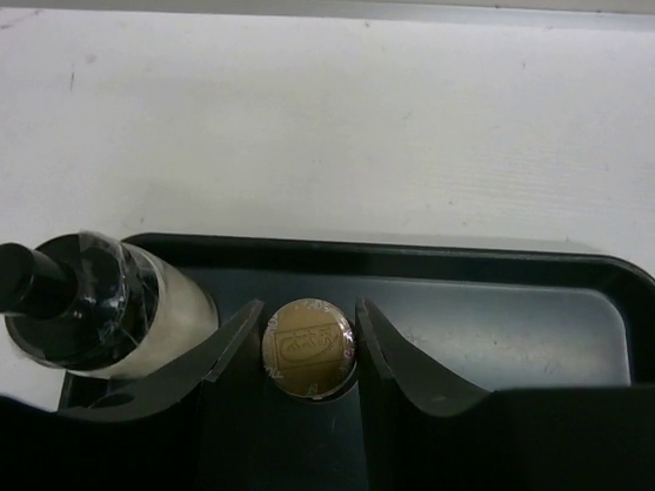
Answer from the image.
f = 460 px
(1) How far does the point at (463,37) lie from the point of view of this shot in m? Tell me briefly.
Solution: The depth is 0.339 metres.
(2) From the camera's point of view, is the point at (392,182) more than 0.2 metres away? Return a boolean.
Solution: True
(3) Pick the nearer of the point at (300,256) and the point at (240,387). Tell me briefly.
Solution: The closer one is the point at (240,387).
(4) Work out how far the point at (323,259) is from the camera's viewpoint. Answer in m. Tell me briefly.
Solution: 0.281 metres, roughly.
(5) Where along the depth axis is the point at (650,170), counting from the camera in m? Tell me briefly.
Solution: The depth is 0.300 metres.
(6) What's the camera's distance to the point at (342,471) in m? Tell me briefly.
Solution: I'd estimate 0.261 metres.
